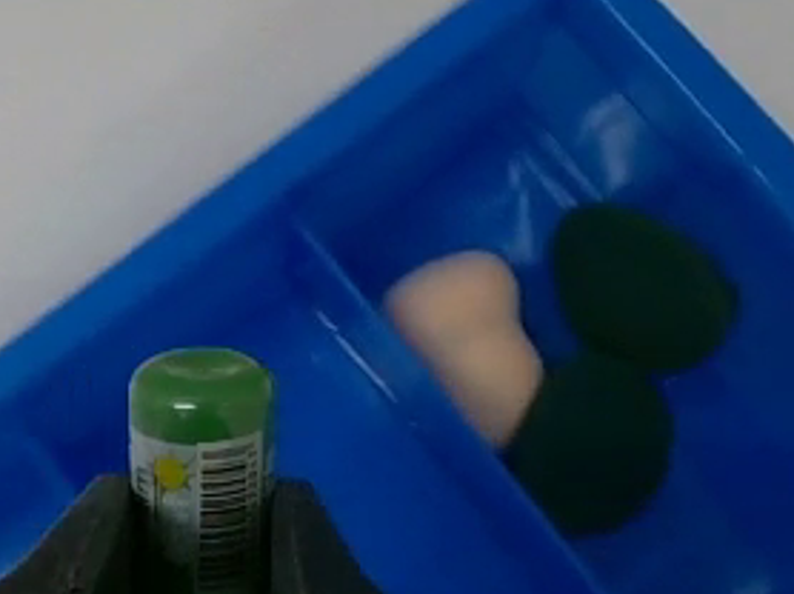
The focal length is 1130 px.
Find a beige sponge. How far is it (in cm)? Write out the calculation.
Position in the image: (472, 326)
Opposite edges: (427, 263), (532, 402)
Size in pixels = sqrt((532 - 427)^2 + (402 - 263)^2) = 174 px
Actual size ≈ 4.5 cm
Distance = focal length * actual size / size in pixels = 1130 * 4.5 / 174 = 29.2 cm
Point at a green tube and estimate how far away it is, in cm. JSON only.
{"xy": [201, 469], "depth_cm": 12.8}
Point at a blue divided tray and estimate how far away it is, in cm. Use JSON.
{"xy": [27, 401], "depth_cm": 25.1}
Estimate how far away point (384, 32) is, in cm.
34.3
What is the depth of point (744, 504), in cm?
31.1
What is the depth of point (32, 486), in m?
0.308
